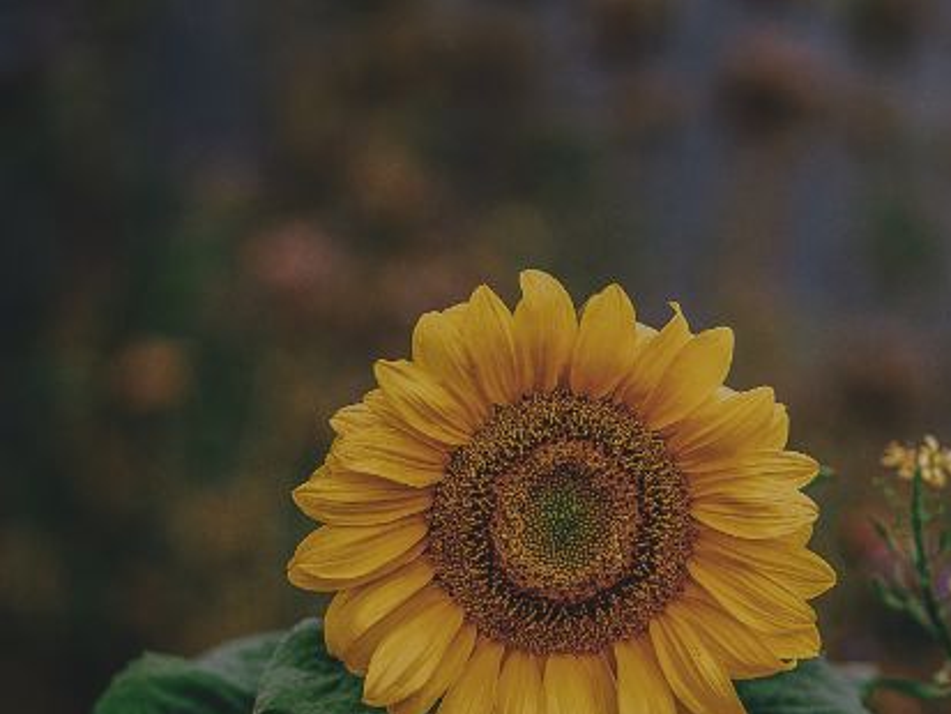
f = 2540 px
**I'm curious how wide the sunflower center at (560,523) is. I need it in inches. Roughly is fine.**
I'd put it at 3in.

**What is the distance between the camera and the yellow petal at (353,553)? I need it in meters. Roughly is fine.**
Its depth is about 0.67m.

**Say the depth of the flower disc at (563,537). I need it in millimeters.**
About 689mm from the camera.

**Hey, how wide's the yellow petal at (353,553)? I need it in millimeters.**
Somewhere near 15mm.

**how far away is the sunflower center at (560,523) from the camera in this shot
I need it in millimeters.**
691mm.

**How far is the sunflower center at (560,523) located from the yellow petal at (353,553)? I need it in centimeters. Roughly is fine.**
It's about 6cm.

